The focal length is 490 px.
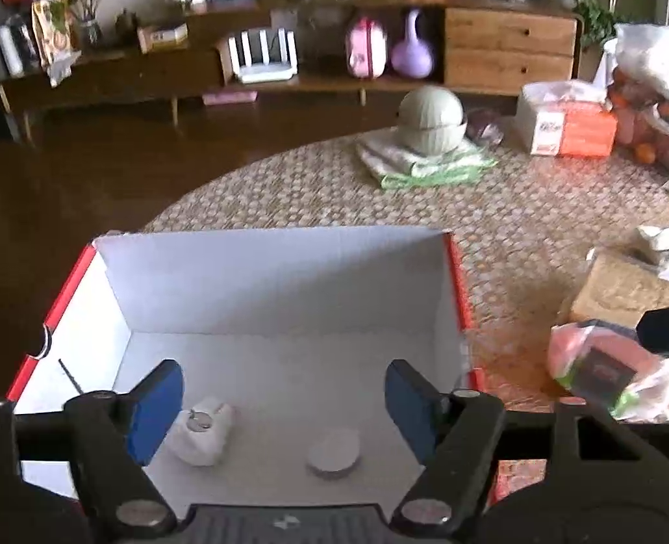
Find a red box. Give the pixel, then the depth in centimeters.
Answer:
(456, 288), 29.9 centimeters

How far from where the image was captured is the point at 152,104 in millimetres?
2136

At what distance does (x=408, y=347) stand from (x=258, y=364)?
0.124m

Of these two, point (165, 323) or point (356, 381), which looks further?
point (165, 323)

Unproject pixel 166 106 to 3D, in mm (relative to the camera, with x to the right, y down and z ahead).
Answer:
(-783, -783, 2111)

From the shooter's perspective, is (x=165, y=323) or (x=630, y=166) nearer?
(x=165, y=323)

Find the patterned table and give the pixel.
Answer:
[516,223]

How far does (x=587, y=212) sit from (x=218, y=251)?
17.08 inches

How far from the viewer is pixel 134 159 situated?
1766 millimetres

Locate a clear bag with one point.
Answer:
(614, 373)

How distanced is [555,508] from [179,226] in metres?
0.540

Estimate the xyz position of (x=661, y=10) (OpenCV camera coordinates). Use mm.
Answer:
(1305, -977, 1367)

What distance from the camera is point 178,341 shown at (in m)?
0.412

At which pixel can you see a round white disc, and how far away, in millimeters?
(333, 456), 318 millimeters

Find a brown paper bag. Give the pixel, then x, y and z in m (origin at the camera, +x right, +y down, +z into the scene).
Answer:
(621,288), at (0.261, 0.017, 0.386)

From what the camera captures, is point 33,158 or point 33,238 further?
point 33,158

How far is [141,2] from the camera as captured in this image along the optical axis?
1839 millimetres

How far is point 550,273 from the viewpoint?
45.7 cm

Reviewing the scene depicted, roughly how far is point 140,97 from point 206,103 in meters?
0.305

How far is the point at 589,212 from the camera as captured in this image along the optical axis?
531mm

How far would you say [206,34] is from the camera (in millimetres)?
1725

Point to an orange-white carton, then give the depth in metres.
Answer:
[569,121], 0.589 metres

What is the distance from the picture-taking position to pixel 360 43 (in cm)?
162.9
